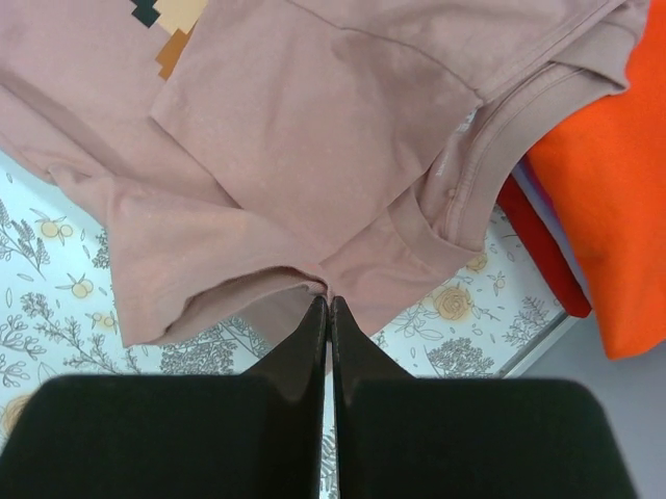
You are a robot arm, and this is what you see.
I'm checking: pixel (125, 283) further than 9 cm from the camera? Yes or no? Yes.
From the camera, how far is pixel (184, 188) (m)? Roughly 0.293 m.
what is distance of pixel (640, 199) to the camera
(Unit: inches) Roughly 8.6 in.
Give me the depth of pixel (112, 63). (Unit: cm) Roughly 27.8 cm.
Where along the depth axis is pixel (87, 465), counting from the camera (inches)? Roughly 1.2 in.
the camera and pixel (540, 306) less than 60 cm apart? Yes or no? Yes.
